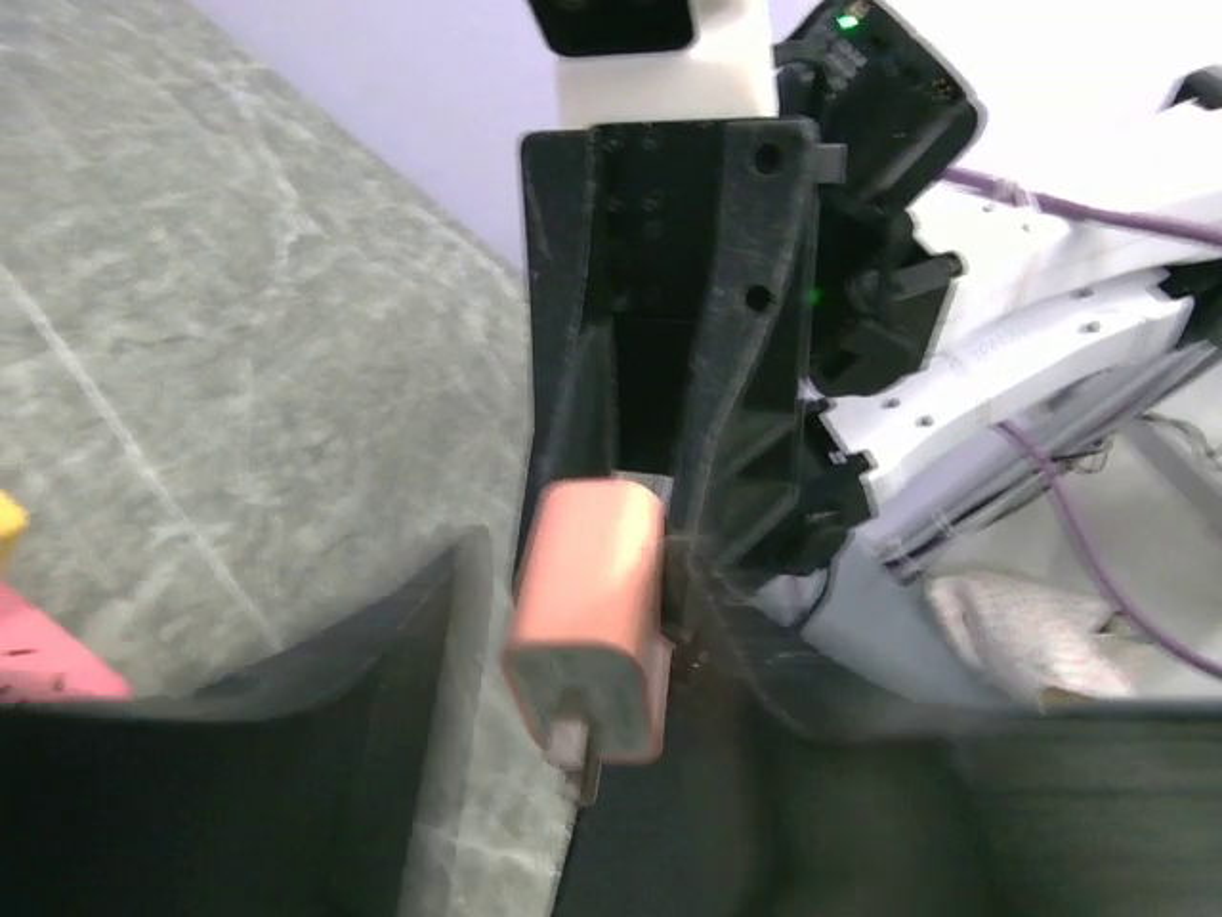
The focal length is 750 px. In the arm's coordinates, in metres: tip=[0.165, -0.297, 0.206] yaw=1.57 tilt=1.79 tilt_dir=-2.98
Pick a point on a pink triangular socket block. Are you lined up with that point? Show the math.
Pink triangular socket block: pixel (48, 667)
Where the gripper would land if lowered vertically: (578, 552)
Error right in the image ≈ -0.086 m
Error up in the image ≈ 0.033 m (as if seen from straight overhead; perspective puts the point's pixel below the landing spot)
Image right, in the arm's axes = (cos(yaw), sin(yaw)) = (cos(1.57), sin(1.57)) = (0.001, 1.000)
Image up, in the arm's axes = (-sin(yaw), cos(yaw)) = (-1.000, 0.001)
Move = error right × image right + error up × image up = -0.086 × (0.001, 1.000) + 0.033 × (-1.000, 0.001) = (-0.033, -0.086) m
Goal = tip + move = (0.165, -0.297) + (-0.033, -0.086) = (0.132, -0.383) m
Length of the move = √((-0.033)² + (-0.086)²) = 0.092 m
Lined up (within 0.02 m)? 0.092 ≥ 0.02, so no
